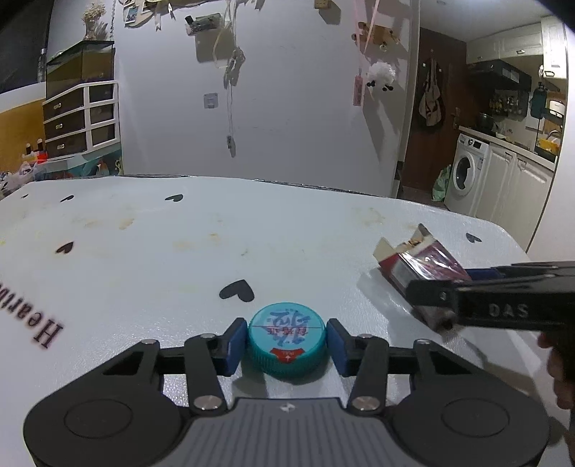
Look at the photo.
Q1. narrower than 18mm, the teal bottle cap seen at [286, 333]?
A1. No

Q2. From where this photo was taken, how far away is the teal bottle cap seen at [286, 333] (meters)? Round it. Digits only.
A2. 0.14

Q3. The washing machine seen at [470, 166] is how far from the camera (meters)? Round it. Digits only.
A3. 1.95

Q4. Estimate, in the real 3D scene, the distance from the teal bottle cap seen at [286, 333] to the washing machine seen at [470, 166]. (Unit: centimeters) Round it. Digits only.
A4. 265

